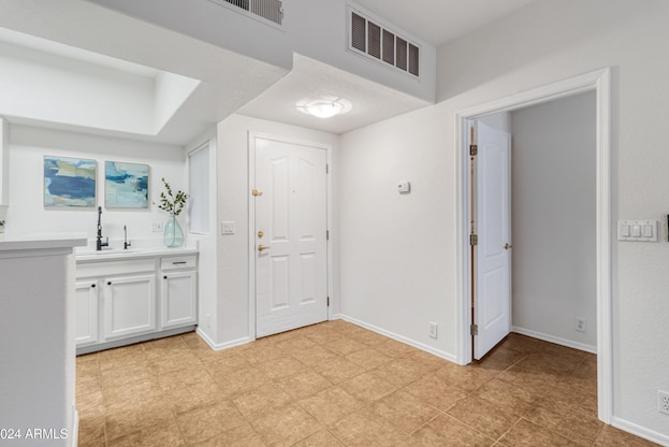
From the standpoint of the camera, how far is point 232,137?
121 inches

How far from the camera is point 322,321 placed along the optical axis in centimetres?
374

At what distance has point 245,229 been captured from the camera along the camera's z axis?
10.4 ft

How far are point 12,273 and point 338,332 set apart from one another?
277 centimetres

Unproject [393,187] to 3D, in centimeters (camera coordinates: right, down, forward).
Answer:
(59, -36, 320)

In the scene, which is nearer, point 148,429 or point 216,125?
point 148,429

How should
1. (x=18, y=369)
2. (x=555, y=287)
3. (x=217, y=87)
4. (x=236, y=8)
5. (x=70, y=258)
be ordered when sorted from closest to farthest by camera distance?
1. (x=18, y=369)
2. (x=70, y=258)
3. (x=236, y=8)
4. (x=217, y=87)
5. (x=555, y=287)

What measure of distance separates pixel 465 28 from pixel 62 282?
2.97 meters

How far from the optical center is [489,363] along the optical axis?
2.65 m

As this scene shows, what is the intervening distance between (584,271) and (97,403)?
4.08 m

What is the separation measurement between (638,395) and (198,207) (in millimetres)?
3815

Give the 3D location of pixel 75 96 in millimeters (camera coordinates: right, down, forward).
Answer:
(-2465, -1211, 3042)

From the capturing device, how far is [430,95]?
108 inches

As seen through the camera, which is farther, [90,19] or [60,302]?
[90,19]

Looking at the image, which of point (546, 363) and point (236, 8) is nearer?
point (236, 8)

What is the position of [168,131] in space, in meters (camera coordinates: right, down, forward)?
(-1.68, -0.93, 3.23)

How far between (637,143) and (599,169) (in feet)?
0.67

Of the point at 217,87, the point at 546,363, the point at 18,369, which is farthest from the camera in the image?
the point at 546,363

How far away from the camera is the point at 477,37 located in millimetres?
2481

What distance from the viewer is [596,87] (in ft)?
6.25

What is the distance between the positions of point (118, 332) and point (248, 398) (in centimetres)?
167

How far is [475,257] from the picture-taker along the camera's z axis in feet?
8.78

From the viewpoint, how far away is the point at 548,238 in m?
3.19
